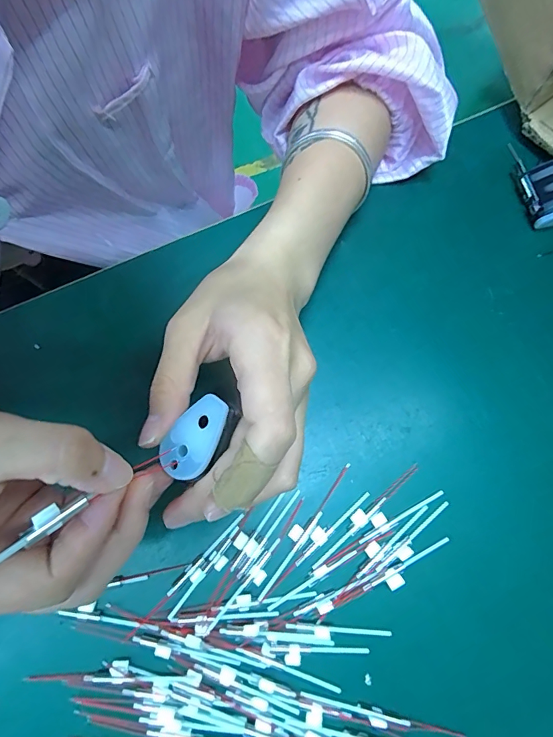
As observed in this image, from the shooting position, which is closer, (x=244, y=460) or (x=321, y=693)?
(x=244, y=460)

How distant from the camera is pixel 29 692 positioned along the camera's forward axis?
0.725ft

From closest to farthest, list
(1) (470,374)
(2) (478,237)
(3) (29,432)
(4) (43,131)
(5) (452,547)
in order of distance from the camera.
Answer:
(3) (29,432) → (4) (43,131) → (5) (452,547) → (1) (470,374) → (2) (478,237)

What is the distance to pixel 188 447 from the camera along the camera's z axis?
0.17 meters

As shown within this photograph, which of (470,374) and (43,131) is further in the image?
(470,374)

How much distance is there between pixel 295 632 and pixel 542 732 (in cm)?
14.4

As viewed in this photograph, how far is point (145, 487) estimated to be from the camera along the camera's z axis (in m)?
0.16

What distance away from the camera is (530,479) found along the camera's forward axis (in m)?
0.28

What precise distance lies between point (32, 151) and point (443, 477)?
0.998 ft

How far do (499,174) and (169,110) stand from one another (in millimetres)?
249

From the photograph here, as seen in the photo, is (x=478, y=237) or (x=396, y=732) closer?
(x=396, y=732)

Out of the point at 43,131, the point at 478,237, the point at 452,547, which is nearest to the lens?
the point at 43,131

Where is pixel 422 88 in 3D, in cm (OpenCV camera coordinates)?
(8.8, -17.0, 26.7)

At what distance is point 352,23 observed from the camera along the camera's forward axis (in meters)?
0.25

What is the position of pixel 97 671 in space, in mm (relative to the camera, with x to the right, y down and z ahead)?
(-97, 164, 225)

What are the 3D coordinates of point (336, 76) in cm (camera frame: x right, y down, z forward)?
(3.6, -17.8, 26.5)

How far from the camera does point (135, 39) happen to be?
0.22 metres

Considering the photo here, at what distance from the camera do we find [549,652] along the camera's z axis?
256 millimetres

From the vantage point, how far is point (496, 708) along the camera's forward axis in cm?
24.4

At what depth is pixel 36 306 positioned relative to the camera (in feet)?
0.91

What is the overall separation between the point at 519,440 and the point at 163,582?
0.24m

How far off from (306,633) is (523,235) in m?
0.31

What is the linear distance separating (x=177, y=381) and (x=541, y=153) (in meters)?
0.34
